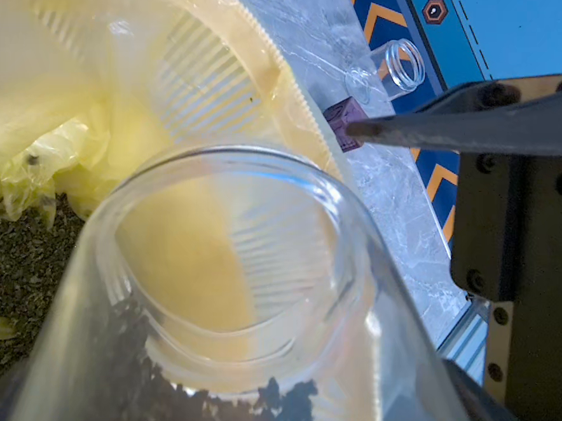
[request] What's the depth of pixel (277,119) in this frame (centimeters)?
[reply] Depth: 21.7 cm.
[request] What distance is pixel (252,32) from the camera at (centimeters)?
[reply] 20.0 cm or so.
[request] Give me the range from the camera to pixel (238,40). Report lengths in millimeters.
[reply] Estimated at 204 mm.
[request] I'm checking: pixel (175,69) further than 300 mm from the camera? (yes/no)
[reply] No
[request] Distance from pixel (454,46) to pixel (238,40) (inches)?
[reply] It comes to 27.3 in.
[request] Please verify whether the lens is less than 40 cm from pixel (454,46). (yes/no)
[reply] No
